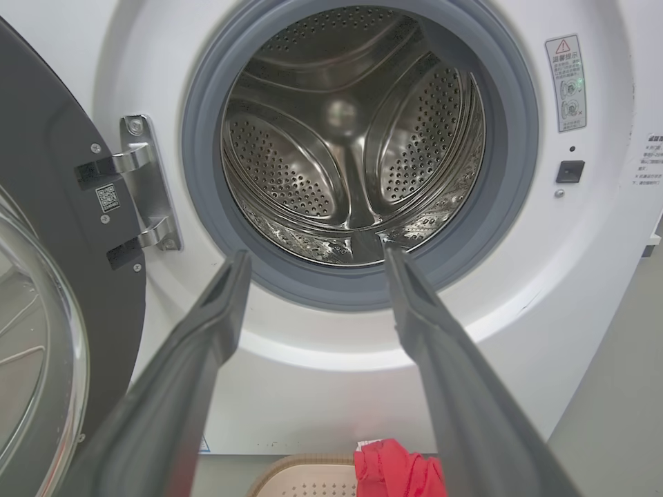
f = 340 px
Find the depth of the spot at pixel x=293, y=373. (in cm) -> 44.6 cm
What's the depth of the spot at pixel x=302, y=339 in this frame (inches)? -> 17.4 in
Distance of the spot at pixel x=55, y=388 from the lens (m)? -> 0.220 m
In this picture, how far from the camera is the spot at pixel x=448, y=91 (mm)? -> 644 mm
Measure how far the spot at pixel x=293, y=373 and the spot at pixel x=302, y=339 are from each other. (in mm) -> 47 mm
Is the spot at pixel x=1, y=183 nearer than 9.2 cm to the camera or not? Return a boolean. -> false
